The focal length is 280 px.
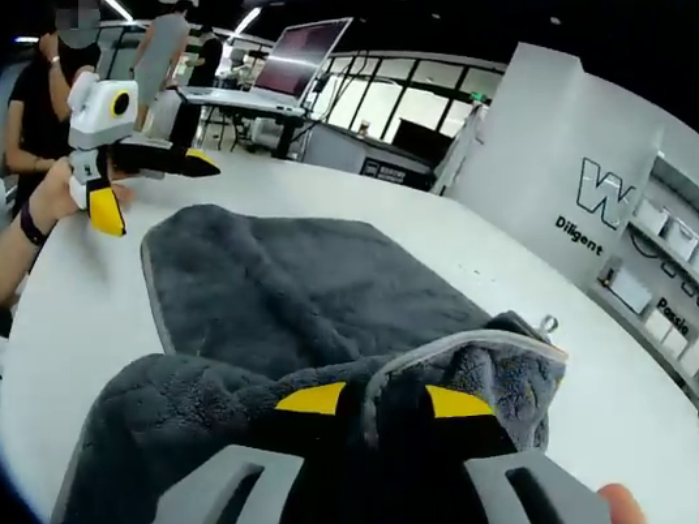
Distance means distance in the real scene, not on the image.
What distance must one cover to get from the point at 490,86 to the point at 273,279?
4.043 meters

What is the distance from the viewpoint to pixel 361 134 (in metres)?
2.326

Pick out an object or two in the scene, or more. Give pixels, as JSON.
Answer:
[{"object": "seated person", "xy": [37, 119]}]

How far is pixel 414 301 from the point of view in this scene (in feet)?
0.902

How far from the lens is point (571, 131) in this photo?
5.634ft

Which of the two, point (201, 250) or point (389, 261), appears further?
point (389, 261)

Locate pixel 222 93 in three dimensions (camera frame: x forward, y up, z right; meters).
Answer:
(0.535, 0.411, -0.326)

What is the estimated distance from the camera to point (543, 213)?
6.843 feet

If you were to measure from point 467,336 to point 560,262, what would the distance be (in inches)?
103.07

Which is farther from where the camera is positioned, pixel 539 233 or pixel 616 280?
pixel 539 233

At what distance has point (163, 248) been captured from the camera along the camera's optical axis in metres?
0.202

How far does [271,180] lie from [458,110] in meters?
3.844

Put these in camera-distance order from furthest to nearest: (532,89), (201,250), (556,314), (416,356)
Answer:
(532,89)
(556,314)
(201,250)
(416,356)

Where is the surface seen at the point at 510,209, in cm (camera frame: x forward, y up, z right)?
(230.5, 51.8, 154.2)

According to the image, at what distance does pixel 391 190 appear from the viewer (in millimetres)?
755

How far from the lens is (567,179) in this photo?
72.94 inches

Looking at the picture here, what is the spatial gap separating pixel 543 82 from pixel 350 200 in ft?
9.046

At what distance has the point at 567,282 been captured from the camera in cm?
70.9
